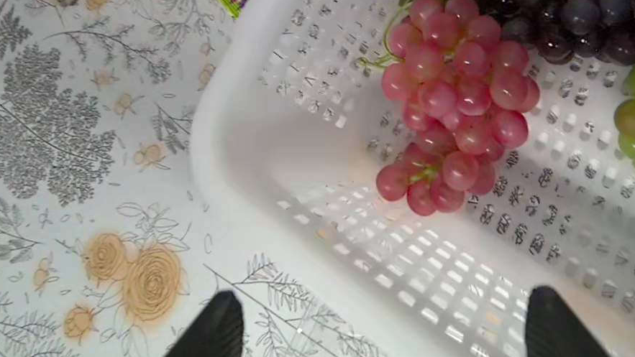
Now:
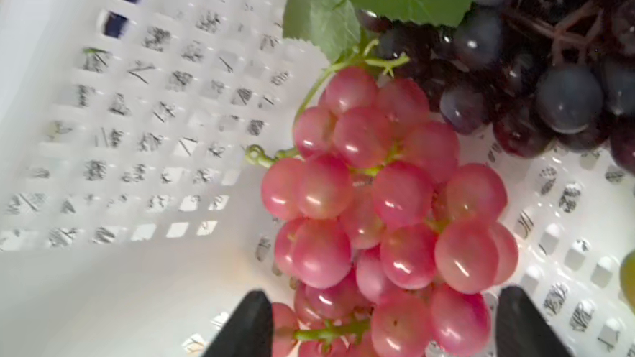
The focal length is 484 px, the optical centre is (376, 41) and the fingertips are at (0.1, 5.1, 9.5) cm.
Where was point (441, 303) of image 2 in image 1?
[496, 119]
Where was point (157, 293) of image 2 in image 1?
[318, 149]
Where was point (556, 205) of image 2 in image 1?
[572, 103]
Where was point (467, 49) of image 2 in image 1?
out of view
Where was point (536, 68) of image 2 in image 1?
[560, 5]
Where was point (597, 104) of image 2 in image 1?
[596, 17]
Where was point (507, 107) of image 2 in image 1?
[545, 30]
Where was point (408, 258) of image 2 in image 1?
[474, 95]
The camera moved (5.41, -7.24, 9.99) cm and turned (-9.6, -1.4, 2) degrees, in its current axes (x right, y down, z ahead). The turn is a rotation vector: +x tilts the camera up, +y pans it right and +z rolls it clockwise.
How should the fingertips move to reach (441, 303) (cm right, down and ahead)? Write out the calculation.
In image 1: (496, 119)
Lens distortion: small
With the camera's turn undone = (496, 119) rotated by (9.6, 1.4, -2) degrees = (508, 33)
Shift in y = 33 - 303 = -270 px
Pixels from centre = 33 - 41 = -8 px
Depth = (focal length * move down - pixels from centre * move ahead) / shift = (484 * (-7.24) - (-8) * 9.99) / (-270) = (-3504.16 - (-79.92)) / (-270) = -3424.24 / (-270) = 12.7 cm
Right of the camera ≈ 1.7 cm
Down from the camera ≈ 6.4 cm
Offset = (right, down, depth) - fingertips = (1.7, 6.4, 12.7) - (0.1, 5.1, 9.5) = (1.6, 1.3, 3.2) cm
If I closed now, would that point be between the fingertips? no
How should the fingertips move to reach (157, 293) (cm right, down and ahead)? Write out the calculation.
In image 1: (318, 149)
Lens distortion: small
With the camera's turn undone = (318, 149) rotated by (9.6, 1.4, -2) degrees = (333, 68)
Shift in y = 68 - 293 = -225 px
Pixels from centre = 68 - 41 = 27 px
Depth = (focal length * move down - pixels from centre * move ahead) / shift = (484 * (-7.24) - 27 * 9.99) / (-225) = (-3504.16 - 269.73) / (-225) = -3773.89 / (-225) = 16.8 cm
Right of the camera ≈ -7.6 cm
Down from the camera ≈ 8.2 cm
Offset = (right, down, depth) - fingertips = (-7.6, 8.2, 16.8) - (0.1, 5.1, 9.5) = (-7.7, 3.1, 7.3) cm
If I closed now, would that point be between the fingertips? no
